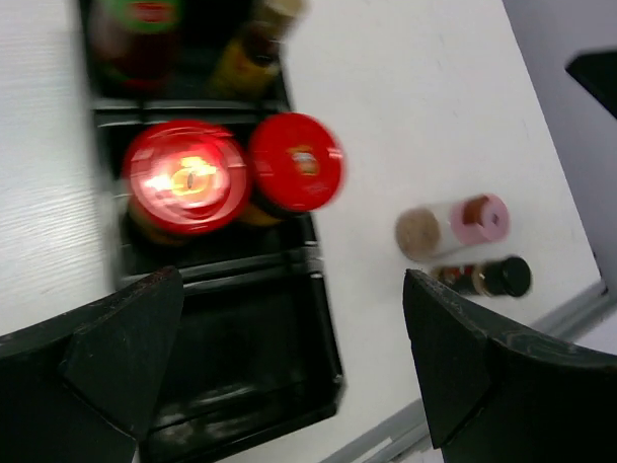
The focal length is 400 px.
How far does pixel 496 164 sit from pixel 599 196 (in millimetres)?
222

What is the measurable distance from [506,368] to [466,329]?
18 millimetres

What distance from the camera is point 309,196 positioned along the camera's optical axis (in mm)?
254

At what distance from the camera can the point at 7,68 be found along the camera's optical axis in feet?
1.01

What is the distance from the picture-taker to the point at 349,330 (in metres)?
0.41

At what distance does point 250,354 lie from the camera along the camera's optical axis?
1.166ft

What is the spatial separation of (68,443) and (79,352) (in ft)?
0.06

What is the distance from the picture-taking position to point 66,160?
316 millimetres

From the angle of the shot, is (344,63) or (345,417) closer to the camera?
(345,417)

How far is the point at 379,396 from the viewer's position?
40.9 centimetres

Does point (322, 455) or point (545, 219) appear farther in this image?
point (545, 219)

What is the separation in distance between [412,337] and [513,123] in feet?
1.82

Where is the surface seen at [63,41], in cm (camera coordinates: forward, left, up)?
(32.8, 20.6, 16.0)

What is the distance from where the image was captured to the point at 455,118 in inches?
20.73

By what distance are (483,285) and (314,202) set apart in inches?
9.06

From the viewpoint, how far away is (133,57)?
24.4cm

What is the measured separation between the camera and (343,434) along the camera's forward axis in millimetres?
385

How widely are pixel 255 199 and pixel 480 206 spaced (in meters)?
0.22

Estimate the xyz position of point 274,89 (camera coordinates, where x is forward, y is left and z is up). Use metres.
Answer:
(0.335, 0.029, 0.120)

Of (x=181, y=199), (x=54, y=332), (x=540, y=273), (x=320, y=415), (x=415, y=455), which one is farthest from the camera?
(x=540, y=273)

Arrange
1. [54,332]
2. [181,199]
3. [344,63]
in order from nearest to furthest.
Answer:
[54,332] < [181,199] < [344,63]

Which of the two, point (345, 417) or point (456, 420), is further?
point (345, 417)

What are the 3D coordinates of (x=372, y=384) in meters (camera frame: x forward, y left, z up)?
(0.408, -0.066, -0.157)
